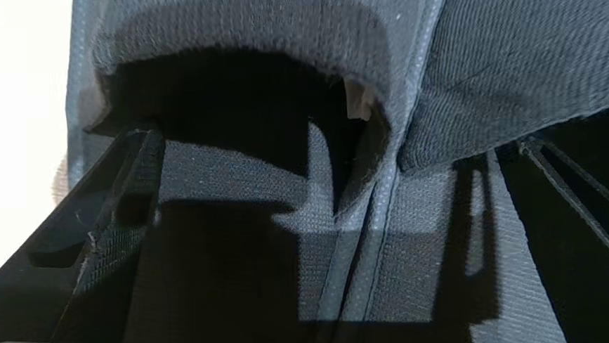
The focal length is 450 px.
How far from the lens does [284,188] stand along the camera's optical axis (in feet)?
0.30

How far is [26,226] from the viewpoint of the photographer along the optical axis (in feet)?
0.45

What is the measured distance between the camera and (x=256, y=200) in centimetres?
9.2

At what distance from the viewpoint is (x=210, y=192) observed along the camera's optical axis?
0.301 feet

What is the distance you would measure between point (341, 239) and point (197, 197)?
1.19 inches

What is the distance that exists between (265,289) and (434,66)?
0.06 metres

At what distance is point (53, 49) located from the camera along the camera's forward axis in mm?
131

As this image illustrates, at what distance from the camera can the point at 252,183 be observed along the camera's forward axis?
0.301ft

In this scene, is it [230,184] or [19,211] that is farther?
[19,211]

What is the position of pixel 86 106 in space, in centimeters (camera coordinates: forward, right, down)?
(12.8, -6.2, -1.9)

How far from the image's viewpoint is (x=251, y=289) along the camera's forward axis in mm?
93

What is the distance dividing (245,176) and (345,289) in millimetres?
31

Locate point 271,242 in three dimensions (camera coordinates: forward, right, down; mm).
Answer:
(93, -7, 14)

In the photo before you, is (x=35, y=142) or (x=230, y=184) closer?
(x=230, y=184)

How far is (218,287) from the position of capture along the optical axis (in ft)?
0.30

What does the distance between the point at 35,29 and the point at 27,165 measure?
0.133ft

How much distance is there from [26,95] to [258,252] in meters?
0.09

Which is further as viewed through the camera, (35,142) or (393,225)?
(35,142)

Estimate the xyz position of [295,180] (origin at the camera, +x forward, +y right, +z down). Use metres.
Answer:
(0.092, -0.002, 0.002)

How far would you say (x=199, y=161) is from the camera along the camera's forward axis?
0.09 m
